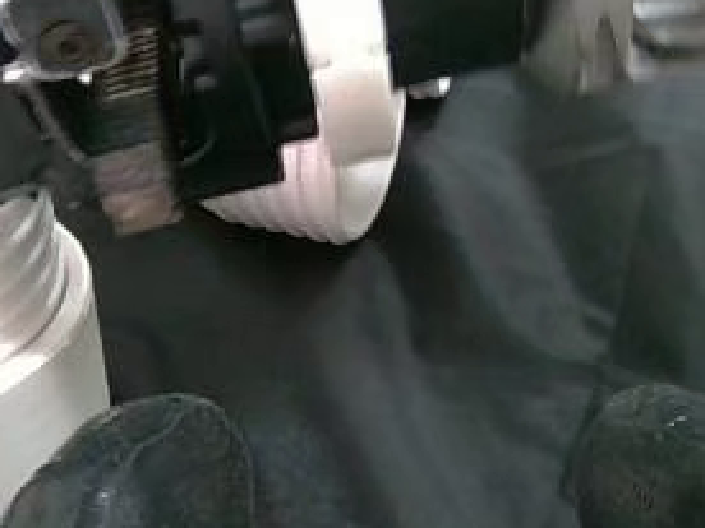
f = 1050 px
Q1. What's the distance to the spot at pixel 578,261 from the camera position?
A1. 257 millimetres

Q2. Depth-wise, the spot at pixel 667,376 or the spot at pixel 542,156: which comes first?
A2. The spot at pixel 667,376

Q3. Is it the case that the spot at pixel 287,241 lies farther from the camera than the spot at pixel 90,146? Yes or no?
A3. Yes

